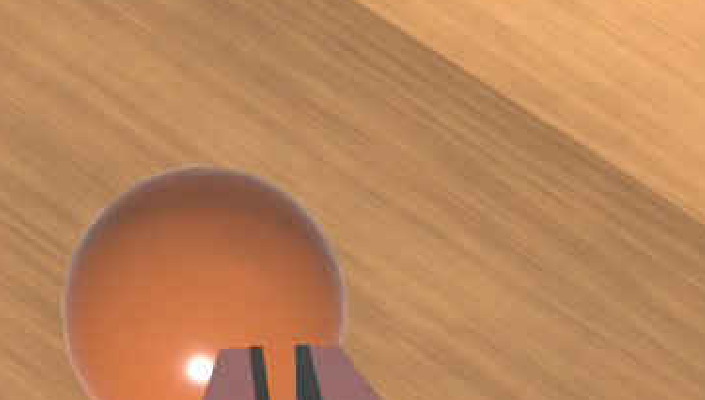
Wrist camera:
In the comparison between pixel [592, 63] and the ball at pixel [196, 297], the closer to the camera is the ball at pixel [196, 297].
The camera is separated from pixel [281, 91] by 31.0 centimetres.
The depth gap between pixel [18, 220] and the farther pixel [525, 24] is 4.8 centimetres.
